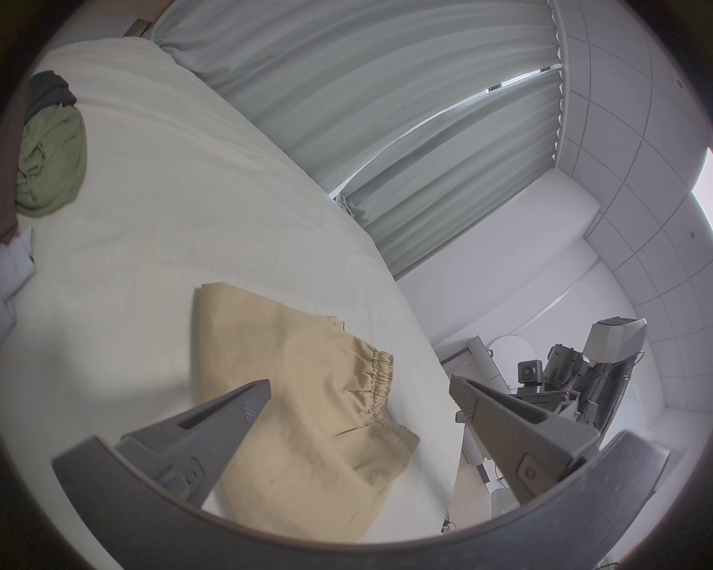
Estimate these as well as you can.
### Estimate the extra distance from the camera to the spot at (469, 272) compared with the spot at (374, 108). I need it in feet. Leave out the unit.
3.7

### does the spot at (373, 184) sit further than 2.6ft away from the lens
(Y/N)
Y

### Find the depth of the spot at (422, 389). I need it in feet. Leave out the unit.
1.6

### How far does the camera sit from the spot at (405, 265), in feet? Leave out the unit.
6.8

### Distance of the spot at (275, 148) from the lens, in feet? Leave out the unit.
2.5

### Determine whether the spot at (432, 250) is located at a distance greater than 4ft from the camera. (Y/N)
Y

